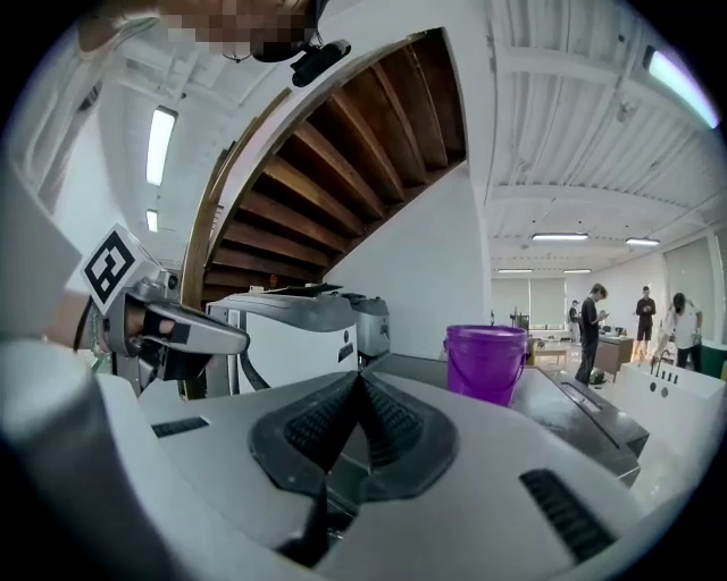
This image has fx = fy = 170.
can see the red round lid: False.
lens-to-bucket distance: 9.6 inches.
